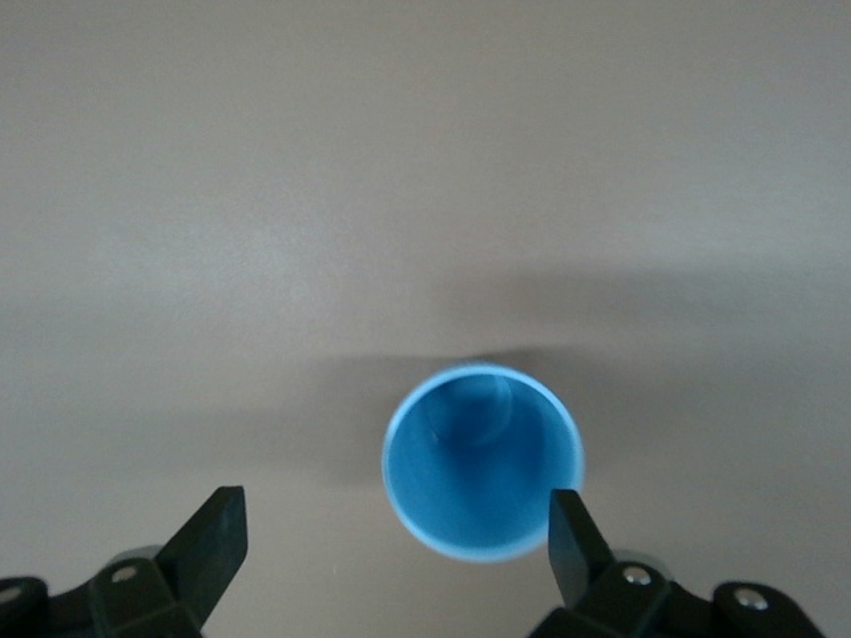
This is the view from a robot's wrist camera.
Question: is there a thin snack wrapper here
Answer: no

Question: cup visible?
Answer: yes

